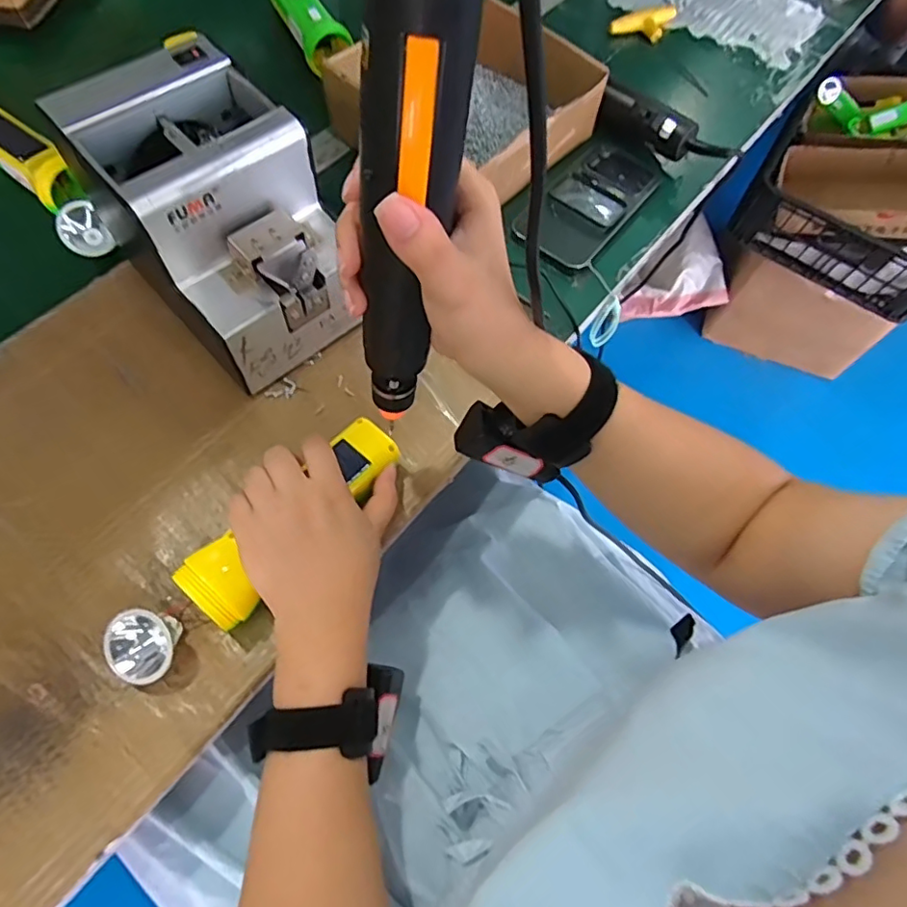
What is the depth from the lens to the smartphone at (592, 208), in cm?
55.1
